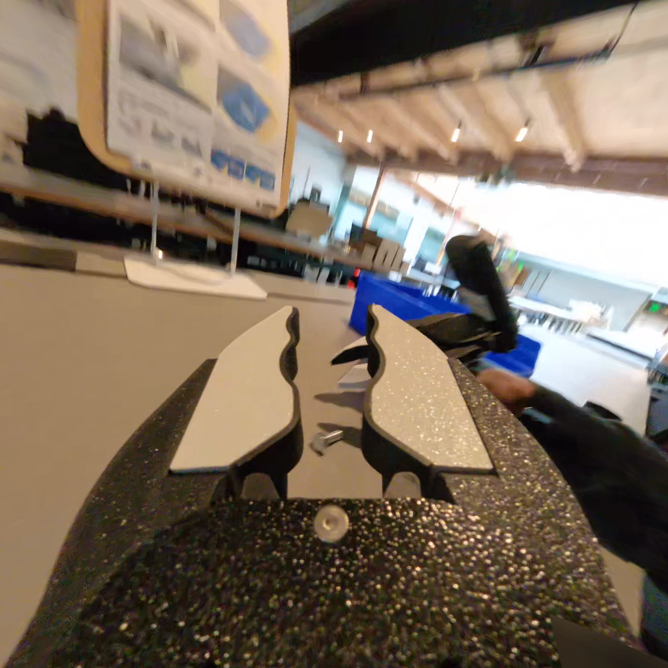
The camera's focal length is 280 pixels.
Point column 608, row 390 sits 35.4 inches from the camera.
Going straight from point column 299, row 47 to point column 200, row 76 covers 174.7 inches.
The z-distance from the camera to point column 299, row 47 is 139.2 inches.
Of the pair point column 364, row 377 and point column 105, row 231, the one farther out is point column 105, row 231.
Going straight from point column 105, row 231 to point column 482, row 131 covers 228.4 inches.
Of the two, point column 35, row 445 and point column 200, row 76, the farther is point column 200, row 76.
